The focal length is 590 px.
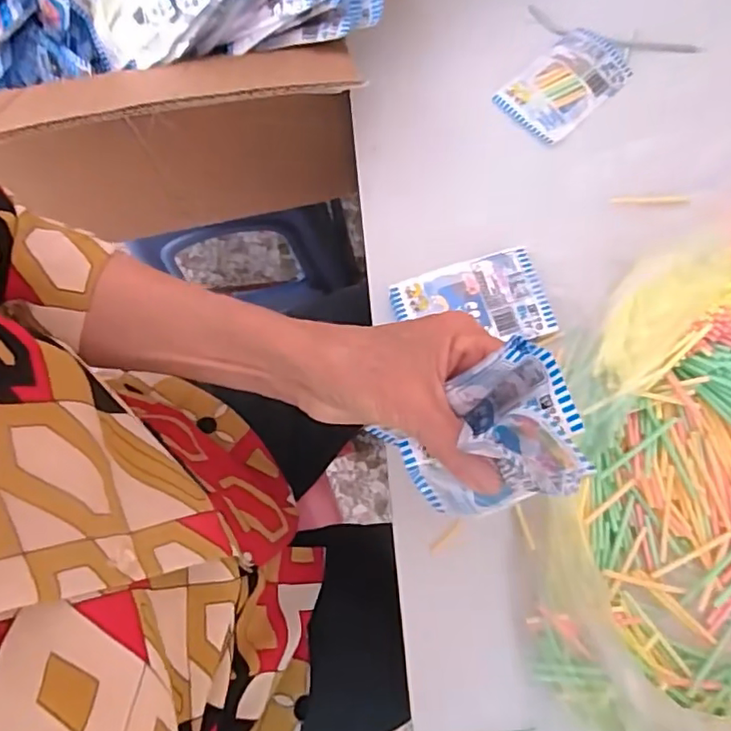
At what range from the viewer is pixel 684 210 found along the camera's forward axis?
0.424 metres

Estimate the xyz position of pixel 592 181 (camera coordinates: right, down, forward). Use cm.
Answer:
(17.3, -14.1, 43.9)

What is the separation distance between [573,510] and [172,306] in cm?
27.2

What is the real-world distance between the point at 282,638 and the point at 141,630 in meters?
0.201

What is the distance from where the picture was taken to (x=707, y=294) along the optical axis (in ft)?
1.257

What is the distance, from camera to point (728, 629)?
14.76 inches

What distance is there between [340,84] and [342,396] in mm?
236

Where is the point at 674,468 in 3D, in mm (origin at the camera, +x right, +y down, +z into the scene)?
(202, 67, 383)

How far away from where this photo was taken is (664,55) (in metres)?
0.480

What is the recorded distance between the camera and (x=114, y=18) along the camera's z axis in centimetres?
46.3

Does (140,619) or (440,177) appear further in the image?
(440,177)

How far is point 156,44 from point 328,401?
1.138 feet

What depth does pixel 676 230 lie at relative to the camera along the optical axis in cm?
41.5

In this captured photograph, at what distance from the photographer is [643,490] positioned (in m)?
0.383

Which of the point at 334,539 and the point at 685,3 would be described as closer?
the point at 334,539

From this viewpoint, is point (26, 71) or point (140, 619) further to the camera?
point (26, 71)

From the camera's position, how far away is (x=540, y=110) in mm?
472

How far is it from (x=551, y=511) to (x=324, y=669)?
300mm

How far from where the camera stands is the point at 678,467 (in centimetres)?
38.3

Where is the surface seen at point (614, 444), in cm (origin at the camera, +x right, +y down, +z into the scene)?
(16.2, 5.1, 38.3)

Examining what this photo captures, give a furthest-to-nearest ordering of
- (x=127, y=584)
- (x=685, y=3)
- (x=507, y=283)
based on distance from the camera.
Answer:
1. (x=685, y=3)
2. (x=507, y=283)
3. (x=127, y=584)

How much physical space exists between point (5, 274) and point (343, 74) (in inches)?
9.89

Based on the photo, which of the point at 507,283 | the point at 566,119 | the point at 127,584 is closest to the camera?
the point at 127,584
